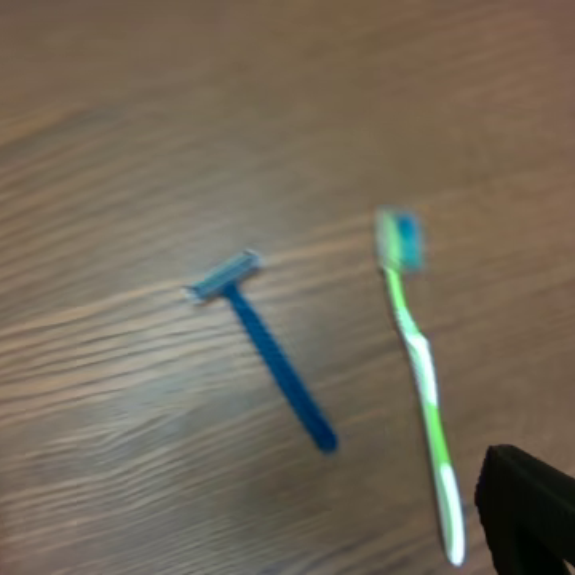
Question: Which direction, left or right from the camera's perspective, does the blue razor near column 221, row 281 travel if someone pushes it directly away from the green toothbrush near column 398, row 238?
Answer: left

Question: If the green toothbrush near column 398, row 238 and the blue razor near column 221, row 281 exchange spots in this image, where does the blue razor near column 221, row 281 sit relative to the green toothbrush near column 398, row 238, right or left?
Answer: right

